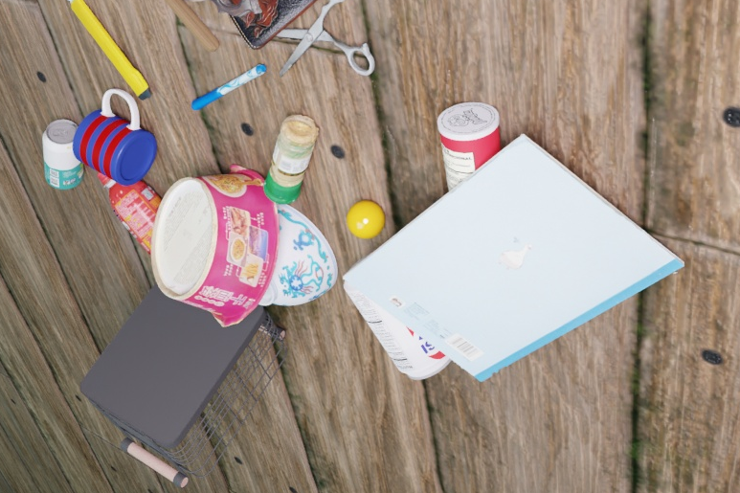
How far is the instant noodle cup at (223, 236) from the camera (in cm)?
100.3
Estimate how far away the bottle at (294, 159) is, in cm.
93.8
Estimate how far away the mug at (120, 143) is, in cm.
110.9
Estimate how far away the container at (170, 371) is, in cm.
112.8
